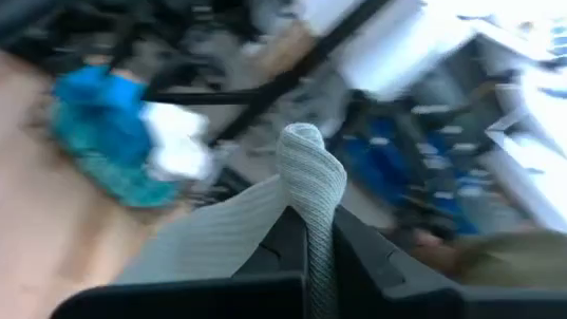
Query: Tell me the distance from the viewpoint to pixel (332, 301). Measure in inches.
Result: 3 inches
Query: What's the 3D distance the grey-blue cloth at (312, 198) to pixel (272, 245), in inches?
Result: 1 inch
Query: Tell me if the grey-blue cloth at (312, 198) is farther away than pixel (77, 49).
Result: Nope
